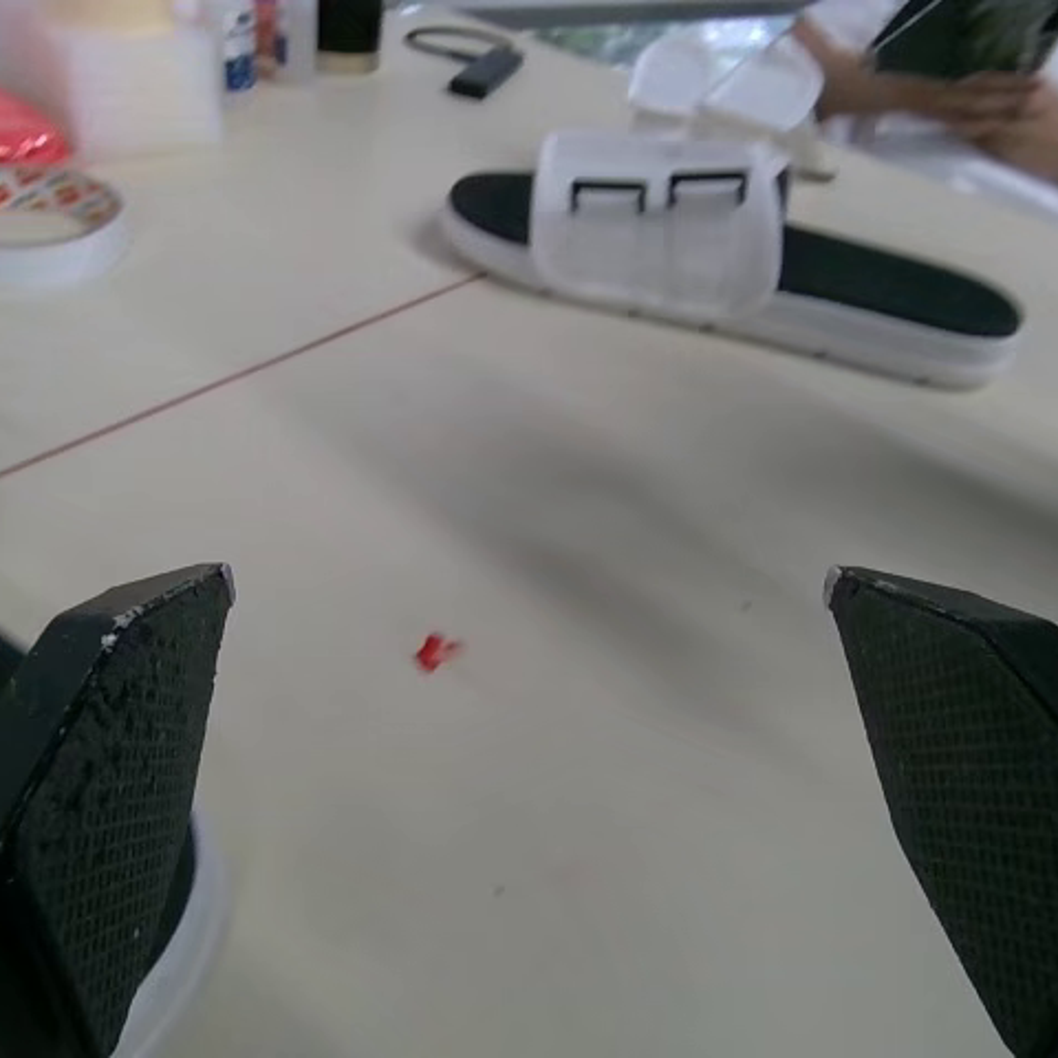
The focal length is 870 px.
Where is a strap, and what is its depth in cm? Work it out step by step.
Pixel: (660, 225)
Endpoints: (531, 217), (779, 238)
Size in pixels = sqrt((779 - 531)^2 + (238 - 217)^2) = 249 px
True size: about 10.3 cm
Depth = focal length * true size / size in pixels = 870 * 10.3 / 249 = 36.0 cm
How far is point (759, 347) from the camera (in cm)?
38.5
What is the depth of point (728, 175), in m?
0.351
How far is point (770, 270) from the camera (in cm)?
36.2
